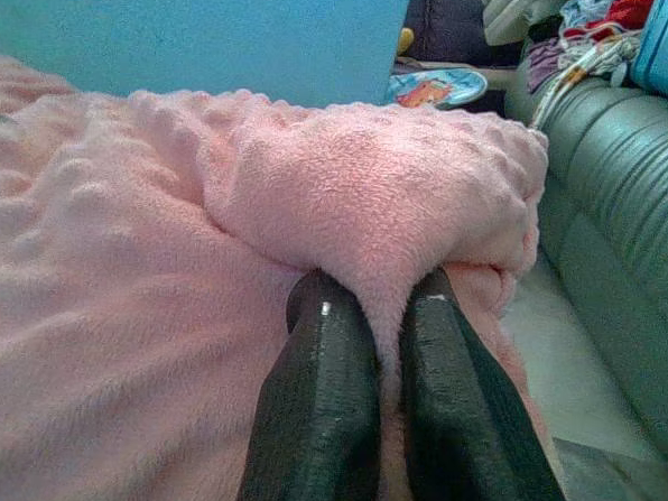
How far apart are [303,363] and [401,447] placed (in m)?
0.021

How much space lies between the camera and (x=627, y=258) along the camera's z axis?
2.178 ft

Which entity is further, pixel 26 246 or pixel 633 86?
pixel 633 86

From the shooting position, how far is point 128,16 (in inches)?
13.85

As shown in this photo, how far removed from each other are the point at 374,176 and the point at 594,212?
81.7 centimetres

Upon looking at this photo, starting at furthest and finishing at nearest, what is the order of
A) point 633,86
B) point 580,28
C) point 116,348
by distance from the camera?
point 580,28, point 633,86, point 116,348

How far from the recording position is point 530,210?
160 mm

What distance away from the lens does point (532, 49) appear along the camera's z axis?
4.107 ft

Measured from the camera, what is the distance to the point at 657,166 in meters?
0.630

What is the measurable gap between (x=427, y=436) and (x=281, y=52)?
0.340 m

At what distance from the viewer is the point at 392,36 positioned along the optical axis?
1.089 feet

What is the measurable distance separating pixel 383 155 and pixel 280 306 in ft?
0.131

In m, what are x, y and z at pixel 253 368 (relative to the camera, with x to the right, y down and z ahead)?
(-0.017, 0.025, 0.097)

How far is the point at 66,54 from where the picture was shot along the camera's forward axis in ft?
1.196

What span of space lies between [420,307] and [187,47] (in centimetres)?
35.4

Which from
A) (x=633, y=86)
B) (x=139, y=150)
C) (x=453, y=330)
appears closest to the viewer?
(x=453, y=330)

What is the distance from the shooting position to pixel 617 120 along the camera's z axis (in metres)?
0.782

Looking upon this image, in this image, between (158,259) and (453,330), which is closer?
(453,330)

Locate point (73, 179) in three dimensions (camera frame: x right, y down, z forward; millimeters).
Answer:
(-68, -18, 119)

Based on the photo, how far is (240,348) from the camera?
0.326ft

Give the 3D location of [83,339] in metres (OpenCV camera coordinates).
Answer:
(-0.050, 0.018, 0.091)

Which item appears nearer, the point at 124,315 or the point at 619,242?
the point at 124,315
